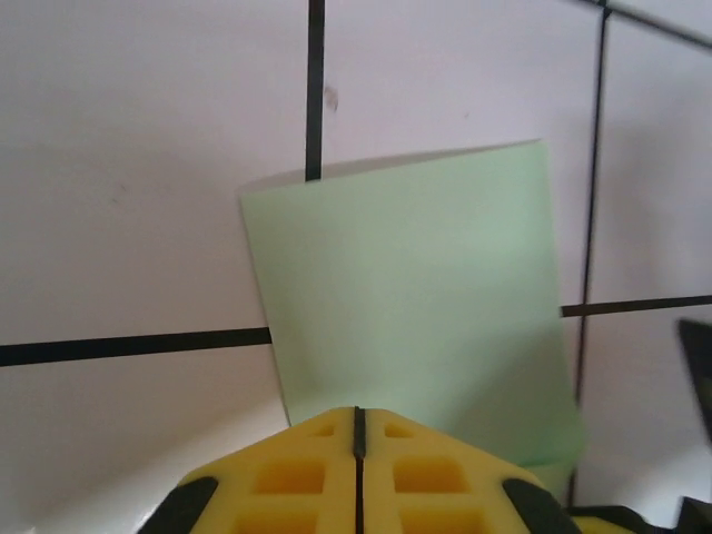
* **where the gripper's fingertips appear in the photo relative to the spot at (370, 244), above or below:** Below
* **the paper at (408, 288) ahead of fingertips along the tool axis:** 35 mm
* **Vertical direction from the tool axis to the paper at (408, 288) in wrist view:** Up
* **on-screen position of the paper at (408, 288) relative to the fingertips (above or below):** Above
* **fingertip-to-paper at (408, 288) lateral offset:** Right: 13 mm
